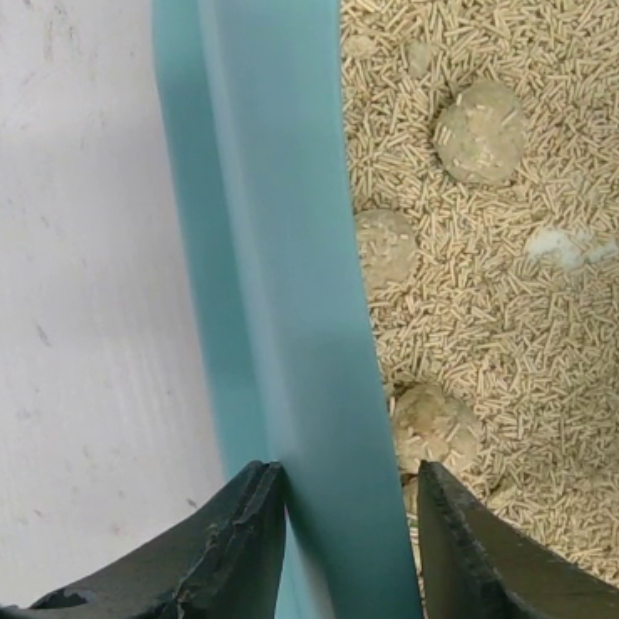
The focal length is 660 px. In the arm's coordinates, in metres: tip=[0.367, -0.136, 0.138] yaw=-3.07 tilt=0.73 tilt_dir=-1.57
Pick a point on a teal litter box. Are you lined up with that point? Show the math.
Teal litter box: at (246, 54)
Spot straight below the gripper: (350, 474)
Error right in the image ~ -0.018 m
Error up in the image ~ 0.075 m
Image right, in the arm's axes = (cos(yaw), sin(yaw)) = (cos(-3.07), sin(-3.07)) = (-0.997, -0.072)
Image up, in the arm's axes = (-sin(yaw), cos(yaw)) = (0.072, -0.997)
Move = error right * image right + error up * image up = -0.018 * (-0.997, -0.072) + 0.075 * (0.072, -0.997) = (0.023, -0.073) m
Goal = tip + move = (0.367, -0.136) + (0.023, -0.073) = (0.390, -0.209) m
Length of the move = sqrt(0.023**2 + (-0.073)**2) = 0.077 m
Lined up (within 0.02 m)? 0.077 >= 0.02, so no
